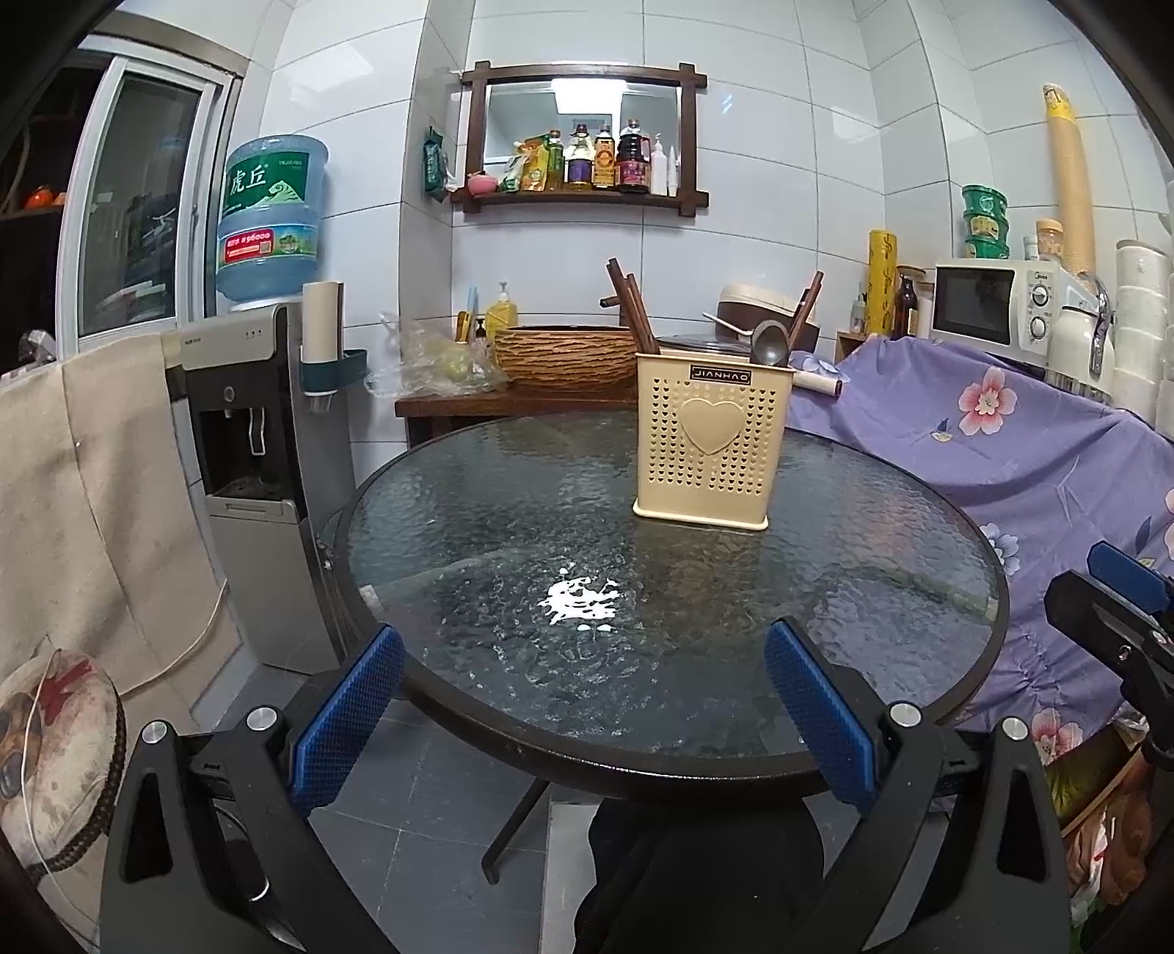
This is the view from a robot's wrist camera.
The cream perforated utensil holder at (x=711, y=415) is approximately thirteen centimetres in width.
The cream perforated utensil holder at (x=711, y=415) sits thirty-eight centimetres from the camera.
The depth of the woven basket at (x=556, y=359) is ninety-six centimetres.
